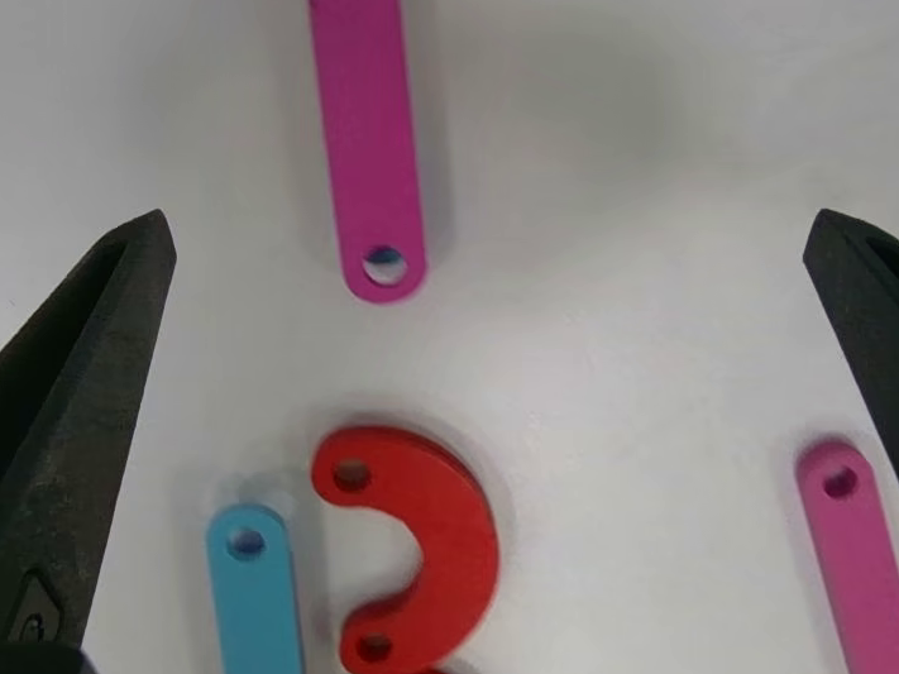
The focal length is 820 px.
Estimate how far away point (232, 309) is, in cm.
20.1
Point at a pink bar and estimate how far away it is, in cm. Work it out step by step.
Location: (393, 210)
Edge pixels: (316, 65), (404, 55)
Apparent size = √((404 − 316)² + (65 − 55)²) = 89 px
True size ≈ 1.9 cm
Depth = focal length × true size ÷ apparent size = 820 × 1.9 ÷ 89 = 17.5 cm
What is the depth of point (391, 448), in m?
0.201
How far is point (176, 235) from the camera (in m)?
0.197
